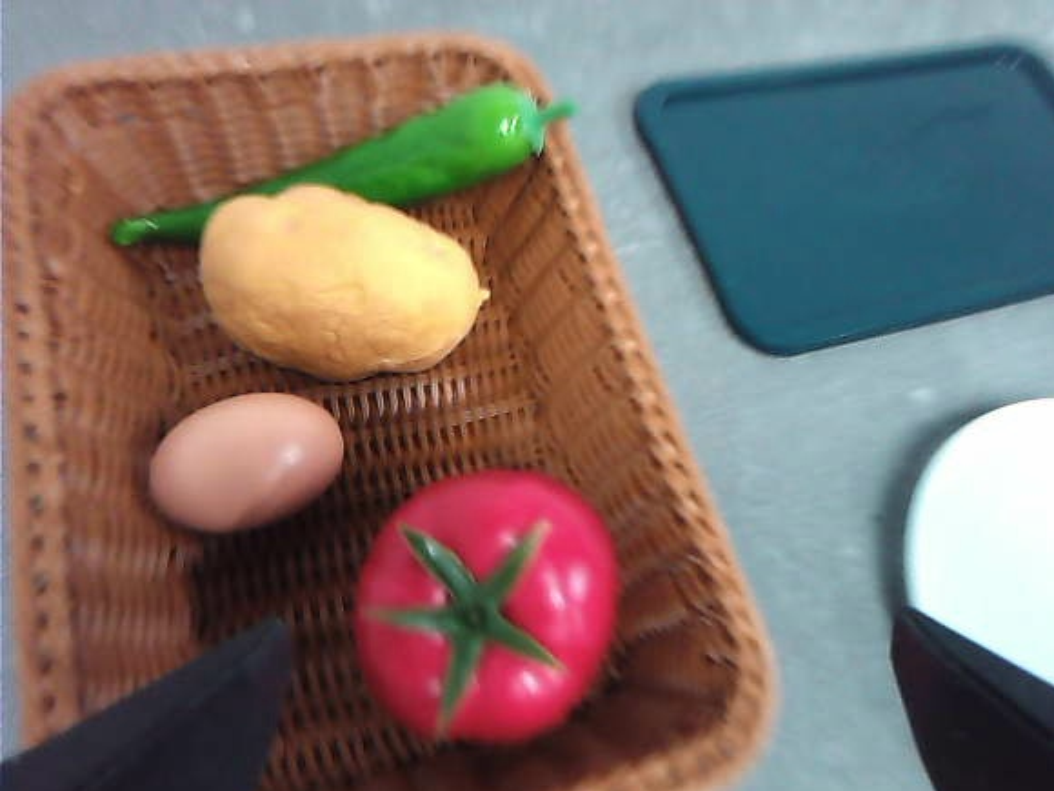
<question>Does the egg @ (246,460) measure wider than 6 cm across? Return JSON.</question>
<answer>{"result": false}</answer>
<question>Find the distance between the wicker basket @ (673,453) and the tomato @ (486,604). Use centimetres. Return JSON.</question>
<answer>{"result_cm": 8.4}</answer>
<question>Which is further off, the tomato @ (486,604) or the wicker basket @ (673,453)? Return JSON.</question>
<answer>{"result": "wicker basket"}</answer>
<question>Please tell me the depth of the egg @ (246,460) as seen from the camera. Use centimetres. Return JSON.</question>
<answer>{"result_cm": 26.2}</answer>
